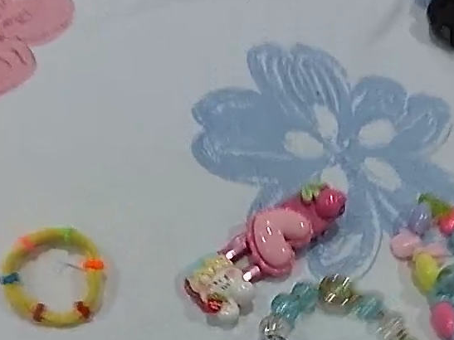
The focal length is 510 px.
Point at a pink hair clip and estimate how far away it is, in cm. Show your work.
Pixel: (220, 284)
Endpoints: (247, 222), (290, 272)
Size in the image = sqrt((290 - 247)**2 + (272 - 222)**2) = 66 px
True size ~ 2.1 cm
Depth = focal length * true size / size in the image = 510 * 2.1 / 66 = 16.2 cm
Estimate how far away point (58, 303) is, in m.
0.137
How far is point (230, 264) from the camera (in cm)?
15.3
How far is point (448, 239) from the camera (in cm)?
17.7
